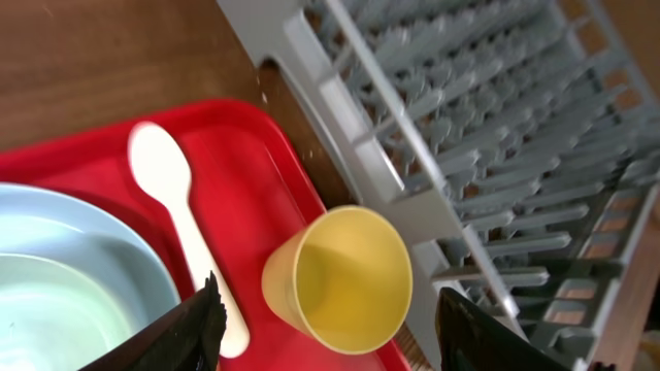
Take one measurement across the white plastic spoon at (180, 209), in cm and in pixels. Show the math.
Real span ≈ 15.9 cm
Edge pixels: (138, 123), (247, 347)
Apparent span = √((247 − 138)² + (347 − 123)²) = 249 px
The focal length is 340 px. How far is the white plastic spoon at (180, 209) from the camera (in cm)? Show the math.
Depth = focal length × real span / apparent span = 340 × 15.9 / 249 = 21.7 cm
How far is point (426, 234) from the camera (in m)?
0.229
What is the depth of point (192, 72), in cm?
25.6
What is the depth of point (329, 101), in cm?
24.2
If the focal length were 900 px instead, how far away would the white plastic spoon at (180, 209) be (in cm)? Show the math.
Depth = focal length × real span / apparent span = 900 × 15.9 / 249 = 57.5 cm
